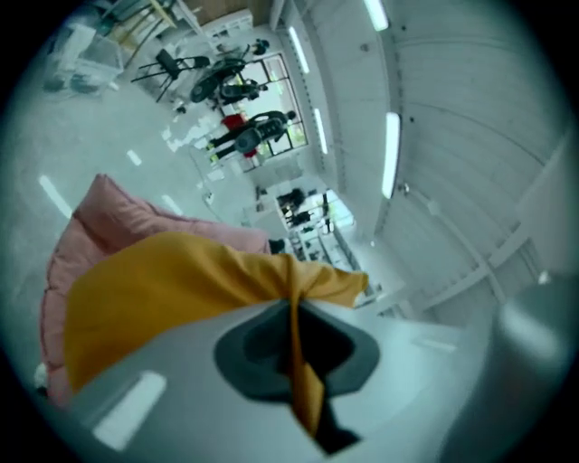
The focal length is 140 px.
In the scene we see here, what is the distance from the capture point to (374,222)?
8.868ft

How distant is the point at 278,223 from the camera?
2.561 meters

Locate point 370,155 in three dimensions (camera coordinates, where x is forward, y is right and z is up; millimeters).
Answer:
(2218, 1537, 1475)

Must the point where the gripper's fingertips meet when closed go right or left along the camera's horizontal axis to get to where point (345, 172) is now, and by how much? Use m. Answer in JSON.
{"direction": "right", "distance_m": 1.526}

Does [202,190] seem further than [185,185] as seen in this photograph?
Yes

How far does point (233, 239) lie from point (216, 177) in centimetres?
211.2

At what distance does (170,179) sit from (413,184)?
3075 mm

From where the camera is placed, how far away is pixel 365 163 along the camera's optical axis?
96.85 inches

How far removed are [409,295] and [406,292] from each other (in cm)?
7.3

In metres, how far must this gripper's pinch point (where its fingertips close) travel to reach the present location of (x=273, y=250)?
1.717

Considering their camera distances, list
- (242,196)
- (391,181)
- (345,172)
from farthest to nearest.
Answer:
1. (345,172)
2. (242,196)
3. (391,181)

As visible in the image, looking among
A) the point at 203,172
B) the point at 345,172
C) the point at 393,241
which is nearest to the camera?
the point at 203,172

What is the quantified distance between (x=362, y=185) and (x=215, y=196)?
3121mm

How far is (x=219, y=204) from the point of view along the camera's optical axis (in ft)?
6.391

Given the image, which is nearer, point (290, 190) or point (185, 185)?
point (185, 185)

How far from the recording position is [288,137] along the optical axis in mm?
4054

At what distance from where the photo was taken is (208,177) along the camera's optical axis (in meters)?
1.869

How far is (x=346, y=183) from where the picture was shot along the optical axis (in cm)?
369.7

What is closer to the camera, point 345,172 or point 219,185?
point 219,185

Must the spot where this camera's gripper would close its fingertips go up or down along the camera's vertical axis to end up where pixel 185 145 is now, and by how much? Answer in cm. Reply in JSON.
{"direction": "up", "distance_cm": 127.3}

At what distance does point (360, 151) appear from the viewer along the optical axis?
96.59 inches

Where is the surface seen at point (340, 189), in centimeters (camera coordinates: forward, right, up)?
(398.1, 153.7, 132.1)

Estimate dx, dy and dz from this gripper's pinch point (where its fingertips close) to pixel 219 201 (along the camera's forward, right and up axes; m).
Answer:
(1.865, -1.136, 0.539)

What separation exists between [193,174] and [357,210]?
3743 millimetres

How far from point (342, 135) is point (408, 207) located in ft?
7.494

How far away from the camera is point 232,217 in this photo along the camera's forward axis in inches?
87.59

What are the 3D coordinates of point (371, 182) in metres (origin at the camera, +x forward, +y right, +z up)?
(2.563, 1.711, 1.063)
